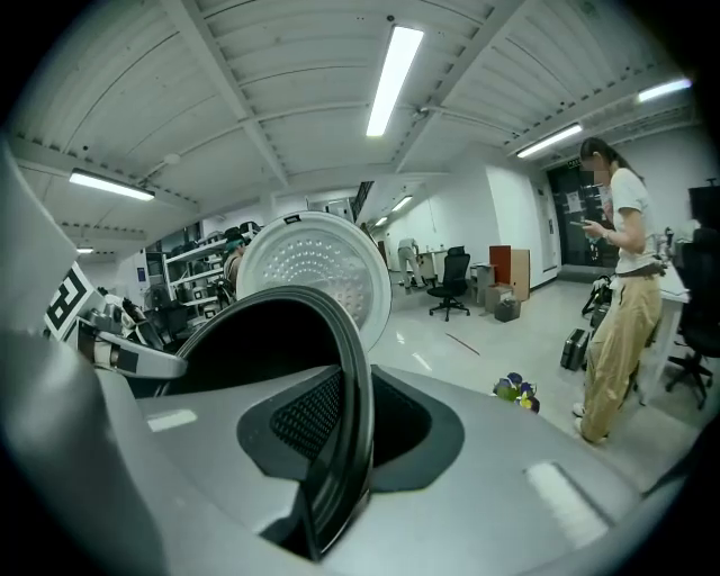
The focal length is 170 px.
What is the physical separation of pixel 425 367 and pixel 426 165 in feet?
11.64

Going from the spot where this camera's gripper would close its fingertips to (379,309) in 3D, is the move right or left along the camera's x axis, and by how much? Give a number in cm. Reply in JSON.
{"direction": "right", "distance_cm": 4.3}

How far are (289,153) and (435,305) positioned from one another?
11.554 feet

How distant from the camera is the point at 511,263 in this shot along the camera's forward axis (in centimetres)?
212.2

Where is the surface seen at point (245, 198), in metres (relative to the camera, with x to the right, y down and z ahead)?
(-2.007, -1.530, 2.583)

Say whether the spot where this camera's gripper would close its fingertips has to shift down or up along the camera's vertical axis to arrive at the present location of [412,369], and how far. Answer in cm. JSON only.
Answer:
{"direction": "down", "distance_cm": 83.1}

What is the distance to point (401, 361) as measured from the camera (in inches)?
68.34

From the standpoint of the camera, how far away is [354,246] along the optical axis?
0.26m

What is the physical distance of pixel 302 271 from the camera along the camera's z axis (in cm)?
27.2

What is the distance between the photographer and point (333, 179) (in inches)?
108.05

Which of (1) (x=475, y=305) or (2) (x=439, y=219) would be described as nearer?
(1) (x=475, y=305)

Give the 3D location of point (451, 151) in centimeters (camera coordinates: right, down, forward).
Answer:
(174.9, -241.9, 242.0)

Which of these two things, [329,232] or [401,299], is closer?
[329,232]

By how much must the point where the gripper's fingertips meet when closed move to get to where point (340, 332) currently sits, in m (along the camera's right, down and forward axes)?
(-0.004, -0.020, 0.003)

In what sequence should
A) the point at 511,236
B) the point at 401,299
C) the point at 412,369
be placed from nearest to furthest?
the point at 412,369 < the point at 511,236 < the point at 401,299

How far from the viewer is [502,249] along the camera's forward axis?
88.27 inches

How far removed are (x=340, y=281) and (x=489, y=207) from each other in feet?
10.85

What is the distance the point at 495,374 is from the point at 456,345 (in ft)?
1.98

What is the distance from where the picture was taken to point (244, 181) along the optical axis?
2384 mm

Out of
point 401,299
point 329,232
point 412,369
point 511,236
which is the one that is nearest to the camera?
point 329,232

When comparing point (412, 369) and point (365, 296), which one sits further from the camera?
point (412, 369)

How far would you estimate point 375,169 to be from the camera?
2.79 m

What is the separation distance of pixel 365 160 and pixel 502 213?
8.369 feet

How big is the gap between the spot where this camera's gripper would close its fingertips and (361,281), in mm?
168

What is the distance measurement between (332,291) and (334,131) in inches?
99.11

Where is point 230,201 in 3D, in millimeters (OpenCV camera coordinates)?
(-2345, -1502, 2553)

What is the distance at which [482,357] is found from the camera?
143.3 centimetres
